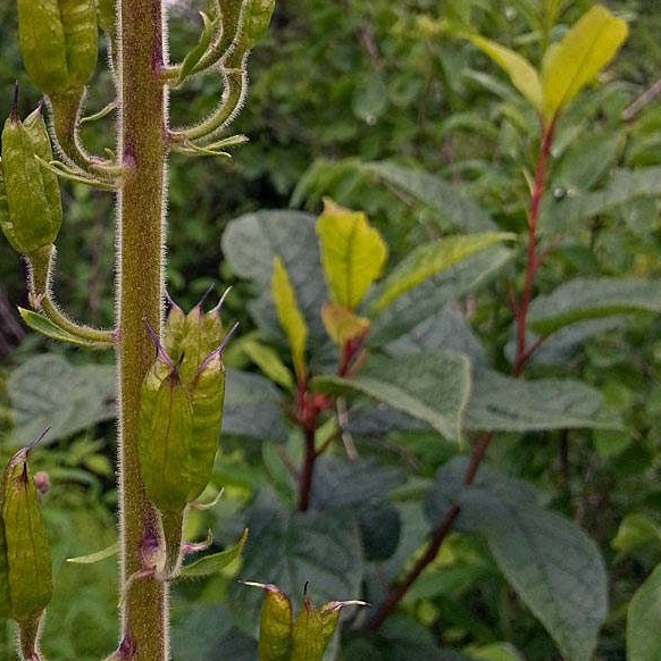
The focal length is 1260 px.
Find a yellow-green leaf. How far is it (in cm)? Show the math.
Pixel: (432, 262)
Edges: (371, 304), (503, 232)
Size in the image = sqrt((503 - 371)^2 + (304 - 232)^2) = 150 px
Actual size: about 4.1 cm
Distance from the camera = focal length * actual size / size in the image = 1260 * 4.1 / 150 = 34.4 cm
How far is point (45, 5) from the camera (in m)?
0.211
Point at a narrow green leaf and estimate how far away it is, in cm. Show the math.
Pixel: (413, 386)
Edges: (316, 378), (469, 394)
Size in the image = sqrt((469 - 316)^2 + (394 - 378)^2) = 154 px
Actual size: about 3.9 cm
Distance from the camera = focal length * actual size / size in the image = 1260 * 3.9 / 154 = 31.9 cm
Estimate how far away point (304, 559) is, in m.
0.323
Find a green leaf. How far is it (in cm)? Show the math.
Pixel: (530, 552)
Edges: (449, 461), (599, 629)
Size in the image = sqrt((599 - 449)^2 + (629 - 461)^2) = 225 px
Actual size: about 5.9 cm
Distance from the camera = focal length * actual size / size in the image = 1260 * 5.9 / 225 = 33.0 cm
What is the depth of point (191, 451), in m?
0.207
